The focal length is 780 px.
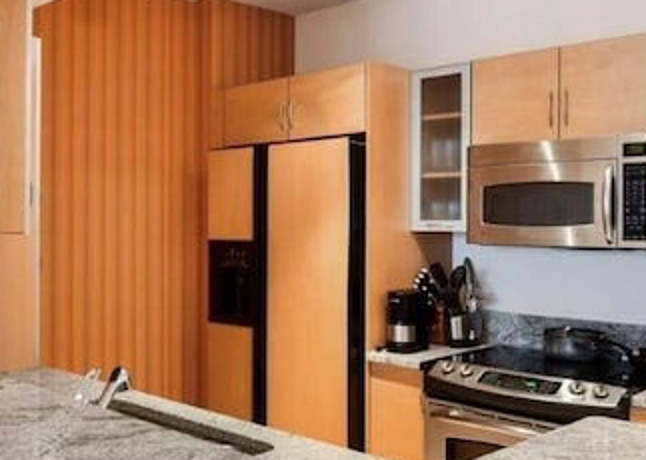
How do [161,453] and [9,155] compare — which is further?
[9,155]

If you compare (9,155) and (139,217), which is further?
(139,217)

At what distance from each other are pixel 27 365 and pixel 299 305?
134 centimetres

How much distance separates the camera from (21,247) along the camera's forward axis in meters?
2.43

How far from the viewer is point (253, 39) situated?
13.6 ft

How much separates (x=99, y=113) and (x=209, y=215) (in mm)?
734

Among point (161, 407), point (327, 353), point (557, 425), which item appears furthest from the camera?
point (327, 353)

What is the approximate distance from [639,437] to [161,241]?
289 cm

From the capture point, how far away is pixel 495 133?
3193 millimetres

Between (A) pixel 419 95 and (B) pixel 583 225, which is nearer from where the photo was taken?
(B) pixel 583 225

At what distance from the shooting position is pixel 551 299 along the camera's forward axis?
3382mm

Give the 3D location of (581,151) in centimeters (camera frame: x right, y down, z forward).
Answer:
(96, -30, 290)

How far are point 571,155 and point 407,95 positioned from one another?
2.89 ft

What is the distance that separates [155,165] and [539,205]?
1.87 meters

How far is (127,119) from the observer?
3.72 m

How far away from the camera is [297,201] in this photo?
3.55 metres

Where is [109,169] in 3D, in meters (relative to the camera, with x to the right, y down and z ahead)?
(-1.01, -0.29, 3.66)

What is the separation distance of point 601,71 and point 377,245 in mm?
1141

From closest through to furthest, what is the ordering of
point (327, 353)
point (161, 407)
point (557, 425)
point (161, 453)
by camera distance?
point (161, 453) → point (161, 407) → point (557, 425) → point (327, 353)

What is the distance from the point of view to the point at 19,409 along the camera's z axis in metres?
1.60

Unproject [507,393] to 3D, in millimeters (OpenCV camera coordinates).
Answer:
(658, 582, 2806)

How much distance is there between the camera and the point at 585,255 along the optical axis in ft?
10.8

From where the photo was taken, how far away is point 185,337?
13.0 feet
